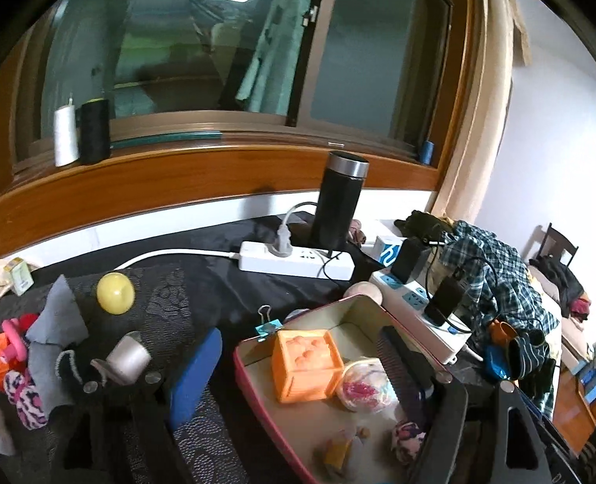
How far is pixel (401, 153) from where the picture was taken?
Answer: I'd say 0.894 metres.
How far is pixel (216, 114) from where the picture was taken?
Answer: I'd say 0.486 metres.
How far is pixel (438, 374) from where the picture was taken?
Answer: I'd say 0.068 metres.
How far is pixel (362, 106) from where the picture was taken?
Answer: I'd say 0.756 metres.
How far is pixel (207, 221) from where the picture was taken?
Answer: I'd say 0.481 metres.
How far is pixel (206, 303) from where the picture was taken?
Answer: I'd say 0.299 metres.
